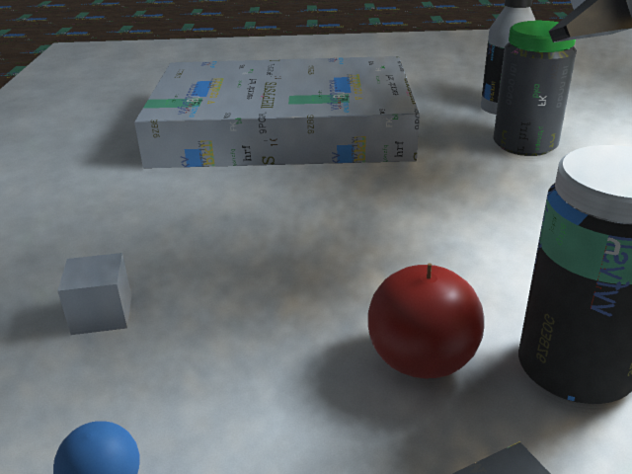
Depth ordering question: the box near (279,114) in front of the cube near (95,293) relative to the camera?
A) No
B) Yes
A)
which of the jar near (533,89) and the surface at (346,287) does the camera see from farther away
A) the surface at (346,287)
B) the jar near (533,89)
B)
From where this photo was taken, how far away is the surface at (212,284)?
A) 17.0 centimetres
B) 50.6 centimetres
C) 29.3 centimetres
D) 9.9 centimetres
B)
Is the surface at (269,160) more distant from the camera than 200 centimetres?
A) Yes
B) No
B)
